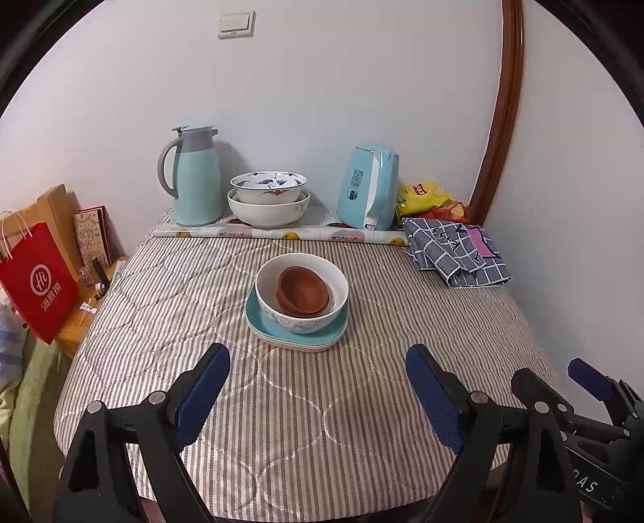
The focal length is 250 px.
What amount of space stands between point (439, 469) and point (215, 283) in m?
0.440

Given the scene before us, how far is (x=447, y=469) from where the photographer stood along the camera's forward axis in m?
0.202

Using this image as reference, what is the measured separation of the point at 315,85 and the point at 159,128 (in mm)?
429

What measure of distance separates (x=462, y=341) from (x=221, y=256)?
18.70 inches

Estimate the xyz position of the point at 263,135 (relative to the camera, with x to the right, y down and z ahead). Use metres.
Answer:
(-0.139, -0.369, 0.548)

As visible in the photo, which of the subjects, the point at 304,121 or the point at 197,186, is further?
the point at 304,121

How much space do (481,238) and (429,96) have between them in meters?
0.421

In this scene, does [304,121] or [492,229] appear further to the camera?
[492,229]

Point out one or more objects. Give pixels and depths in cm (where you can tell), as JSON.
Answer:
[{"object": "striped cloth", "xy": [322, 423], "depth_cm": 25.2}, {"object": "teal flask", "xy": [197, 177], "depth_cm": 47.0}, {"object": "white patterned bowl", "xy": [318, 318], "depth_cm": 28.4}, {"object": "folded checked cloth", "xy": [455, 254]}, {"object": "blue kettle", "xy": [368, 189], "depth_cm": 51.9}, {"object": "red bag", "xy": [36, 282]}]

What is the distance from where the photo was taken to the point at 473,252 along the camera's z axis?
0.511m

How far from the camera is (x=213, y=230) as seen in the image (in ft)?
1.631

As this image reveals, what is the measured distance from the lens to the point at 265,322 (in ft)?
1.092

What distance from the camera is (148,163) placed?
1.737ft

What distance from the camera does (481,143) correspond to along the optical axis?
0.582 m

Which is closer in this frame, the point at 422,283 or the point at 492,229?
the point at 422,283

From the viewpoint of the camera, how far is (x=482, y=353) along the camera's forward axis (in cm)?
34.0

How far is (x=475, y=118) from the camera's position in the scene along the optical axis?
528mm

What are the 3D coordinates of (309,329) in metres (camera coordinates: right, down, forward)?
(-0.010, 0.060, 0.296)
